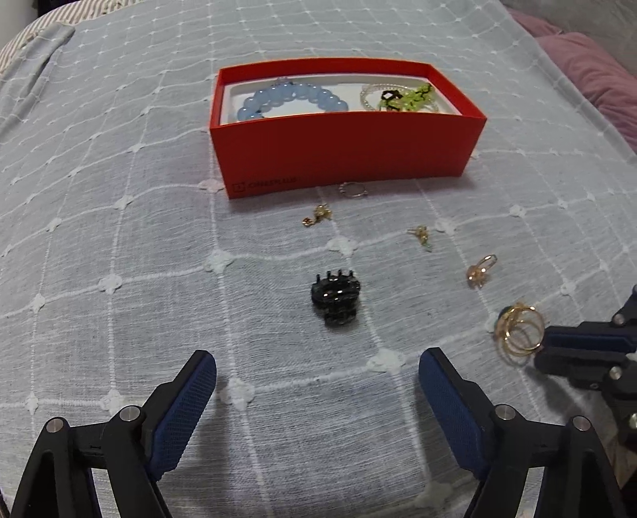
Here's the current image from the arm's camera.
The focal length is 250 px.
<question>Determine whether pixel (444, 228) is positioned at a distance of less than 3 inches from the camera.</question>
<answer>No.</answer>
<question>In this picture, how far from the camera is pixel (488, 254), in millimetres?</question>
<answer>164 millimetres.</answer>
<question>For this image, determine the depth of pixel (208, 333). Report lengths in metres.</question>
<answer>0.134 metres.</answer>
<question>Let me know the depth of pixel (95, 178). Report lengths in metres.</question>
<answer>0.194 metres.</answer>
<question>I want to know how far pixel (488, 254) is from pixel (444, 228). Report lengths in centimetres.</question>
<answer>3.5 centimetres.</answer>
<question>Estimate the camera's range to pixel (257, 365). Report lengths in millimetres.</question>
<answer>127 millimetres.</answer>
